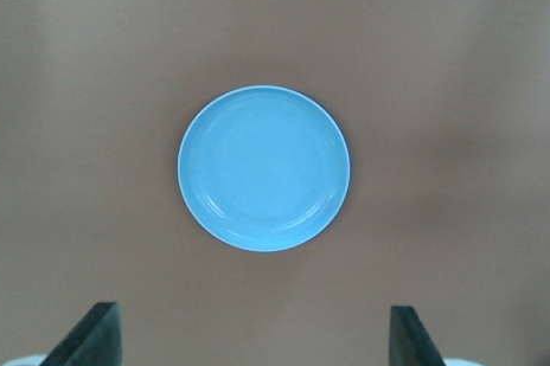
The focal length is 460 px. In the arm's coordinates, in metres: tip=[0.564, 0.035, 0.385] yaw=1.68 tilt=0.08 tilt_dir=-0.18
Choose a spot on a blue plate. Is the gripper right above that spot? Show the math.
Blue plate: at (264, 159)
Where the gripper would land: (284, 139)
Offset right in the picture ≈ -0.024 m
Offset up in the picture ≈ -0.025 m
Picture right, in the arm's axes = (cos(yaw), sin(yaw)) = (cos(1.68), sin(1.68)) = (-0.109, 0.994)
Picture up, in the arm's axes = (-sin(yaw), cos(yaw)) = (-0.994, -0.109)
Move = offset right · picture right + offset up · picture up = -0.024 · (-0.109, 0.994) + (-0.025) · (-0.994, -0.109) = (0.027, -0.021) m
Target = tip + move = (0.564, 0.035) + (0.027, -0.021) = (0.591, 0.014) m
Length of the move = √(0.027² + (-0.021)²) = 0.034 m
Lined up (within 0.02 m)? 0.034 ≥ 0.02, so no
